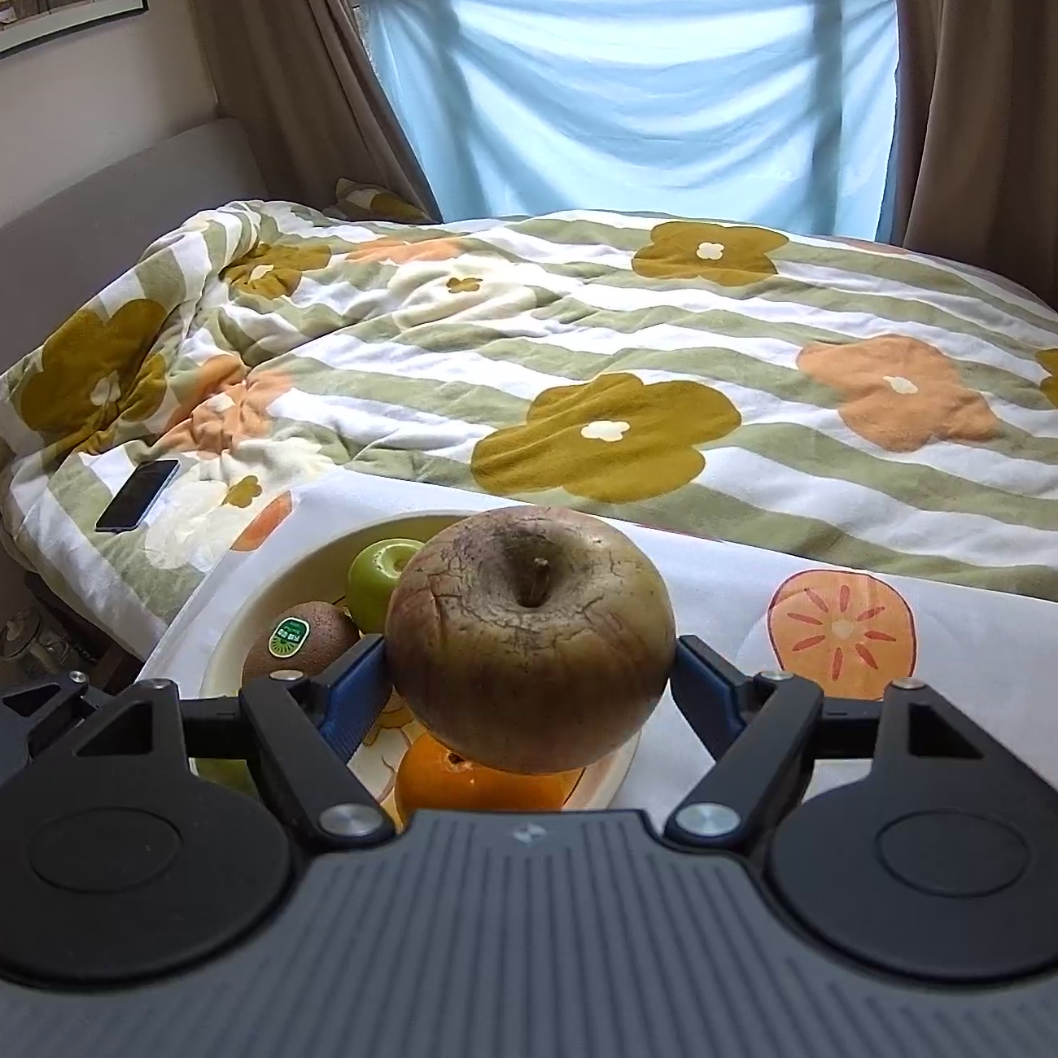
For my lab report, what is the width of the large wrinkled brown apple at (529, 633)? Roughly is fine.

About 6 cm.

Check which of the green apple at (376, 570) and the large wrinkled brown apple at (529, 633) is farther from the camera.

The green apple lies farther out.

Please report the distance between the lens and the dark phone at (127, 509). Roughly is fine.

The depth is 70 cm.

